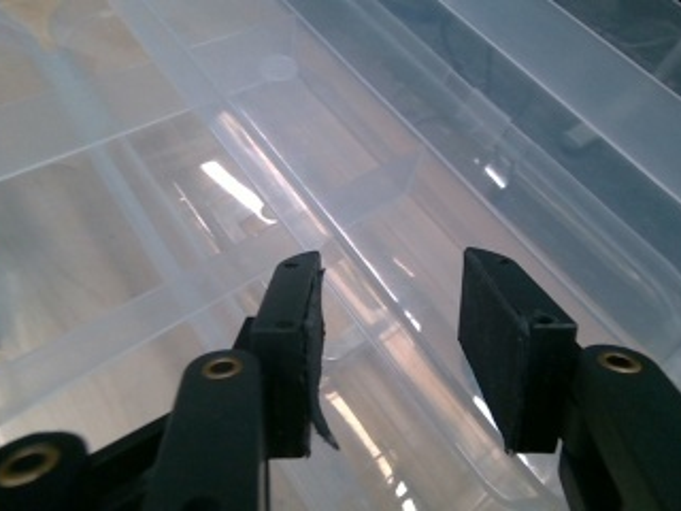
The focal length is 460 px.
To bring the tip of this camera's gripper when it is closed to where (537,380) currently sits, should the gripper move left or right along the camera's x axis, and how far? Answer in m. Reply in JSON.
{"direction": "right", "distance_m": 0.019}

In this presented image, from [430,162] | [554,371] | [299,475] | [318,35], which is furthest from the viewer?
[318,35]

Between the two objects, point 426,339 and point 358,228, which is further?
point 358,228

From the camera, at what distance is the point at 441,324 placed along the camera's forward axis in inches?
10.65

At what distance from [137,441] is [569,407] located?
6.4 cm

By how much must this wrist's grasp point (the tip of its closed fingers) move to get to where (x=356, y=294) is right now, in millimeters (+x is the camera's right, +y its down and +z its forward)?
(-3, 17, 163)

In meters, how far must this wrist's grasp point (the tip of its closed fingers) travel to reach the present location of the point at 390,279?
0.171

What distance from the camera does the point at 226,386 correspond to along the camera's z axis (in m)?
0.065

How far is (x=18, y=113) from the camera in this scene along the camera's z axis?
0.317 metres

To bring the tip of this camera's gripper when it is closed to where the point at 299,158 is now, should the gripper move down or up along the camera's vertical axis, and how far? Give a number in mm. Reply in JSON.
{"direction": "up", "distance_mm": 74}

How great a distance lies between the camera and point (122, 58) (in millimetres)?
354

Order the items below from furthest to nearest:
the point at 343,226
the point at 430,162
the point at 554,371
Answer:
the point at 430,162 > the point at 343,226 > the point at 554,371

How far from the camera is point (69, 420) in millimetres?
228

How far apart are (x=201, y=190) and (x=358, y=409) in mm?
168

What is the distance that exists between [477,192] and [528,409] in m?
0.268

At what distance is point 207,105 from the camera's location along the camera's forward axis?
338 millimetres

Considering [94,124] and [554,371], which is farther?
[94,124]

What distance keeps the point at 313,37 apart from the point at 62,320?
11.38 inches

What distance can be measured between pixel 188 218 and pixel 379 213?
0.121 meters

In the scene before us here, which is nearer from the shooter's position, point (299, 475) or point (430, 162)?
point (299, 475)

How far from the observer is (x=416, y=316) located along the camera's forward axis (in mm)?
272

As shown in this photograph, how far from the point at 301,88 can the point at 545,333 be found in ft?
1.074

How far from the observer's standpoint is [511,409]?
0.077m

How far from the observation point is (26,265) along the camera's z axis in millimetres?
265

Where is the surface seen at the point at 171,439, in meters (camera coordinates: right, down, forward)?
(-0.020, 0.022, 0.056)

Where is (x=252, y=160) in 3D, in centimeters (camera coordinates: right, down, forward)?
(-6.0, -6.5, 31.8)

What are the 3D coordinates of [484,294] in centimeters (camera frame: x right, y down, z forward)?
(2.8, 0.8, 8.8)
